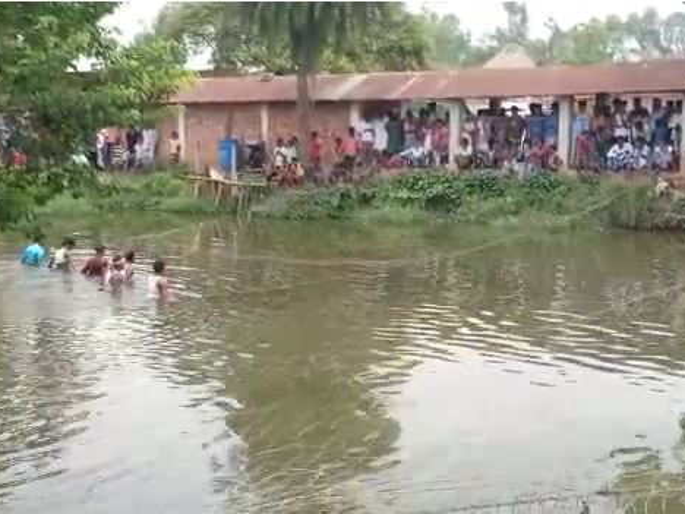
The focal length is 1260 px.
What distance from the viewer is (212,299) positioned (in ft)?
58.0

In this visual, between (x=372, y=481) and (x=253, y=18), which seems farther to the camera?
(x=253, y=18)

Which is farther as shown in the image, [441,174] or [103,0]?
[441,174]

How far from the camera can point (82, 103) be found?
775 centimetres

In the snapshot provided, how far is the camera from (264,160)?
32.7m

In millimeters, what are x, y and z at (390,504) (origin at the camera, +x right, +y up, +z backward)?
(332, -1729, -8781)

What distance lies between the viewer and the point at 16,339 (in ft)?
47.7

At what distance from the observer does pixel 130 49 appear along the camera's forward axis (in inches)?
330

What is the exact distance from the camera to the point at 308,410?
11395 millimetres

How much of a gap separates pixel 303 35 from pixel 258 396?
661 inches

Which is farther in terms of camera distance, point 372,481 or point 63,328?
point 63,328

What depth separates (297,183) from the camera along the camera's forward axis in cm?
3022

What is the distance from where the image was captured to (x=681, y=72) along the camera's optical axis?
92.7 ft

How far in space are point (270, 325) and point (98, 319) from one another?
7.18 feet

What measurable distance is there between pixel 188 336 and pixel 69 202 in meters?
16.8

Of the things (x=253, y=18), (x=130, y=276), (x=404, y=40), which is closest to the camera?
(x=130, y=276)

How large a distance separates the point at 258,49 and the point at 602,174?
15878 mm

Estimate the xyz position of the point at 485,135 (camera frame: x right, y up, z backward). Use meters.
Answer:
(3.44, 2.93, -30.36)

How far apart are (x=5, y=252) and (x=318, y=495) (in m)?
14.5

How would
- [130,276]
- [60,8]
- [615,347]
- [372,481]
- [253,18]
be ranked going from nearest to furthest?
[60,8] < [372,481] < [615,347] < [130,276] < [253,18]

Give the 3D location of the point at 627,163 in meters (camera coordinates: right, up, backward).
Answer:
(6.26, 2.06, -27.71)

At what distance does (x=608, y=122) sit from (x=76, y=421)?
2007 centimetres

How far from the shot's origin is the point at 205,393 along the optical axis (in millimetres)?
11978
